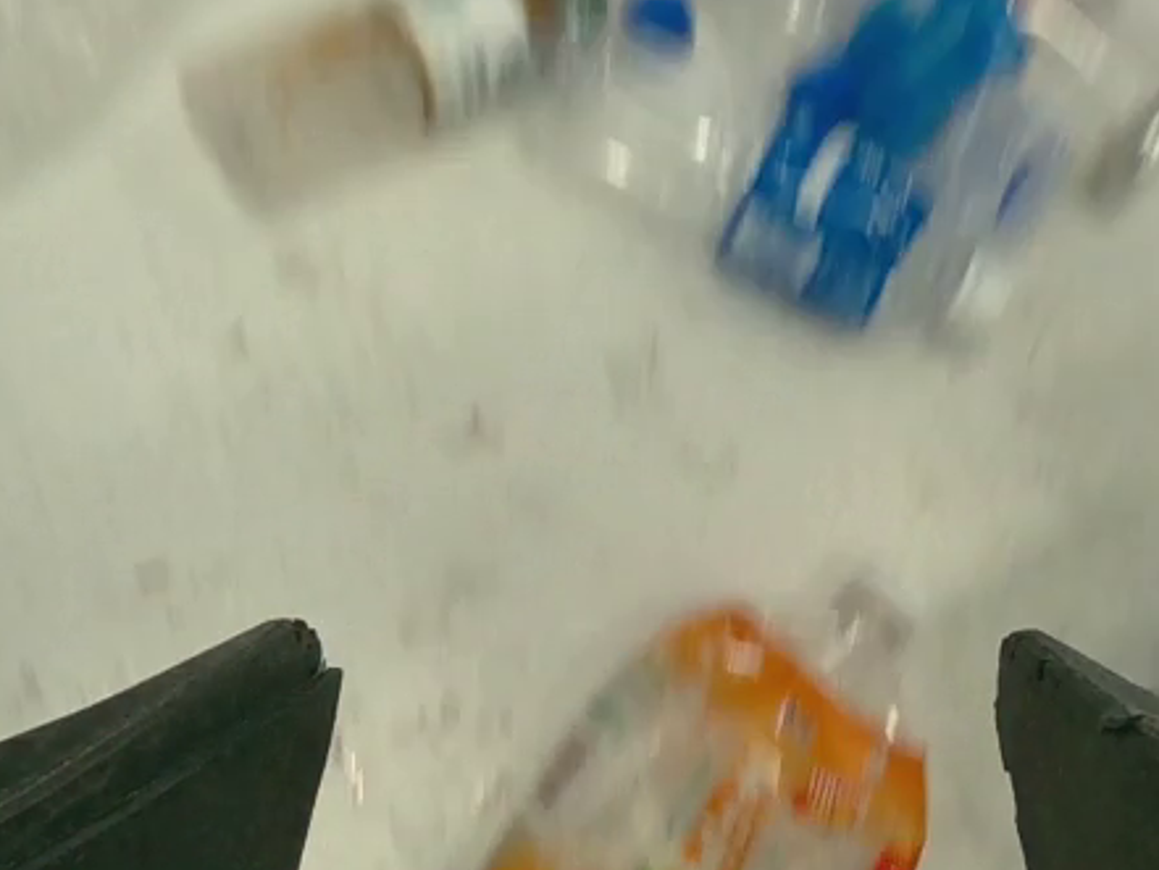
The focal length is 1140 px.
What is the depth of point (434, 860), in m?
0.386
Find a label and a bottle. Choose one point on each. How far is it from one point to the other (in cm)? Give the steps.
Label: at (458, 6), depth ≈ 43.4 cm
Bottle: at (319, 103), depth ≈ 41.8 cm
Gap in the image plane ≈ 6.5 cm
Depth gap = 43.4 - 41.8 = 1.6 cm
Straight-line distance = √(gap in the image plane² + depth gap²) = √(6.5² + 1.6²) = 6.7 cm
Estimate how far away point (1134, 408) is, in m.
0.514
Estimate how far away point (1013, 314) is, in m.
0.514
